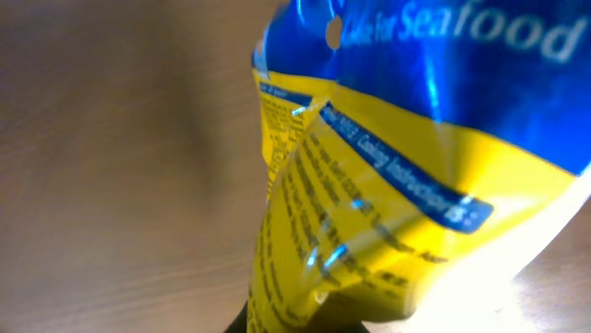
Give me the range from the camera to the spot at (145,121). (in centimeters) 26.0 centimeters
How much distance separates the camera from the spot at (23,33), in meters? 0.253 meters
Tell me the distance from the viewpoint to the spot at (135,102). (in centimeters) 25.8 centimeters
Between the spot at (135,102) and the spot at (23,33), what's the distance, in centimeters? 10.9 centimeters
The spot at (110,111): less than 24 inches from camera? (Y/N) Y
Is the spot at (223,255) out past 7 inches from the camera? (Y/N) Y
